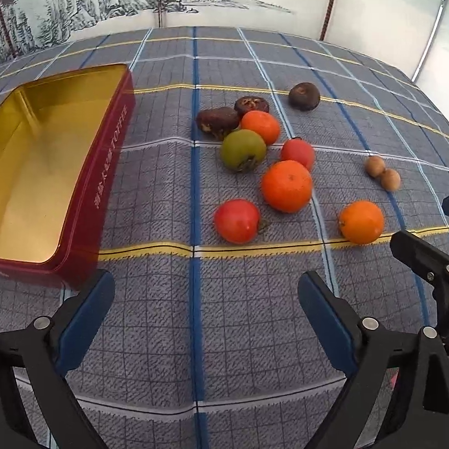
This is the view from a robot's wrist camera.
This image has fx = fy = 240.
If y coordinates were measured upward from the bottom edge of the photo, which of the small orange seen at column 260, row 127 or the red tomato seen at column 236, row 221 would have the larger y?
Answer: the small orange
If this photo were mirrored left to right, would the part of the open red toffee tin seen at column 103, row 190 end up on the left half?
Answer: no
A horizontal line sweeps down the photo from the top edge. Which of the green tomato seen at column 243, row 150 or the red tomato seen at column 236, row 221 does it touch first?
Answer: the green tomato
